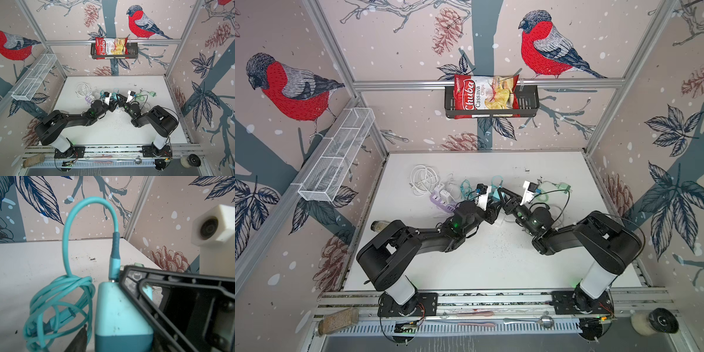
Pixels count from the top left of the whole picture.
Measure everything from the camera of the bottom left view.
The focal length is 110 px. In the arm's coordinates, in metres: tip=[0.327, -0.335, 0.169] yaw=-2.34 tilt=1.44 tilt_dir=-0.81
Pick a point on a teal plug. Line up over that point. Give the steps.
Teal plug: pixel (120, 317)
Going straight down, the gripper lands at: (116, 331)
Error right in the picture ≈ -0.007 m, after correcting for the viewing angle (in raw pixels, the point is right of the landing spot)
Error up in the picture ≈ -0.008 m, after correcting for the viewing angle (in raw pixels, the point is above the landing spot)
Picture right, in the arm's axes = (cos(yaw), sin(yaw)) = (cos(-2.34), sin(-2.34)) = (-0.696, -0.718)
Picture up, in the arm's axes = (-sin(yaw), cos(yaw)) = (0.718, -0.696)
Move = error right * picture right + error up * picture up = -0.007 * (-0.696, -0.718) + (-0.008) * (0.718, -0.696) = (-0.001, 0.011) m
Target = tip + move = (0.327, -0.335) + (-0.001, 0.011) = (0.326, -0.324) m
Distance to move = sqrt((-0.001)^2 + 0.011^2) = 0.011 m
Lined up before the move (within 0.02 m)? 0.011 < 0.02, so yes
